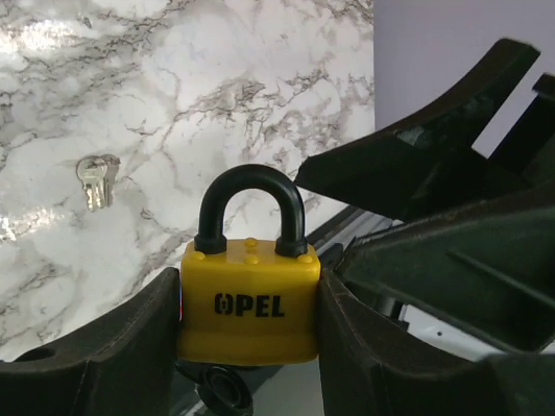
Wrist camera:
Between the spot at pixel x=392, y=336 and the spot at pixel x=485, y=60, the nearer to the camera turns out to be the spot at pixel x=392, y=336.
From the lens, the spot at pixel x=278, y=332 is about 5 inches away.
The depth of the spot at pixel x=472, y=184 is 8 inches.
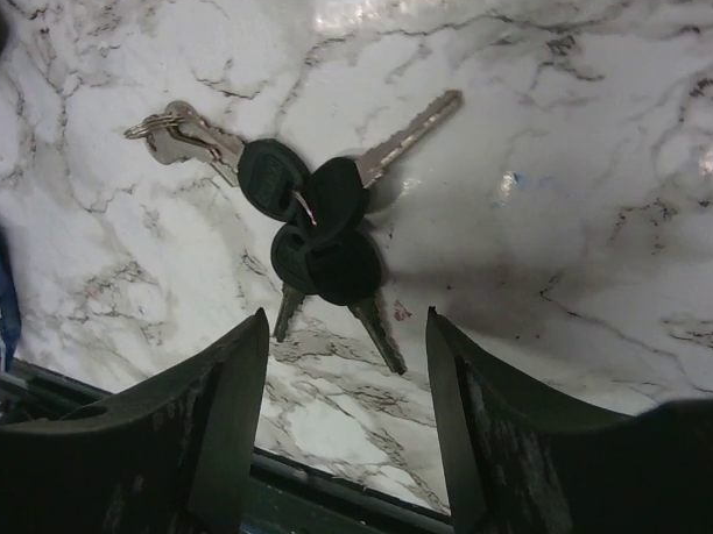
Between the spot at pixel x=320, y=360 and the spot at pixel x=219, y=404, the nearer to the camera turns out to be the spot at pixel x=219, y=404.
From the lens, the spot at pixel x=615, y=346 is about 5 inches away.
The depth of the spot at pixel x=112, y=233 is 9 inches.
